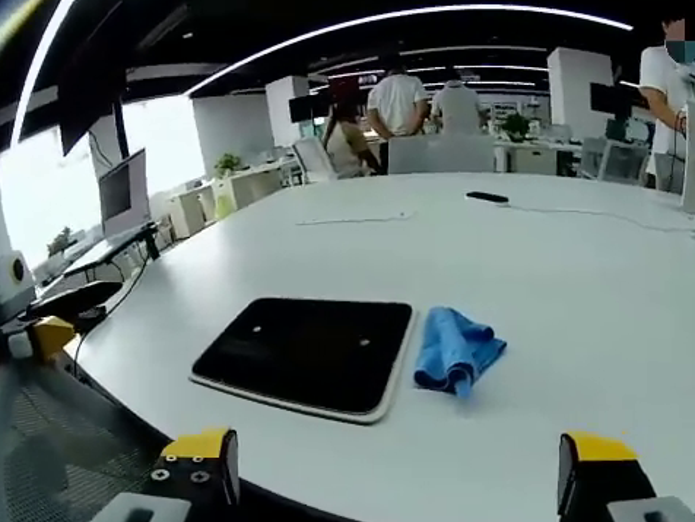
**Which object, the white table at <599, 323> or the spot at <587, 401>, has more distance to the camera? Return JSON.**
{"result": "white table at <599, 323>"}

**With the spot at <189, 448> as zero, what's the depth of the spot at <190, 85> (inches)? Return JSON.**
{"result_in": 179.3}

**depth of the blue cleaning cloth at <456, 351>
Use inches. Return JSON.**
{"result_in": 8.4}

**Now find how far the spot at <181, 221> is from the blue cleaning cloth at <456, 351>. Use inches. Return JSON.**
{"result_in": 202.8}

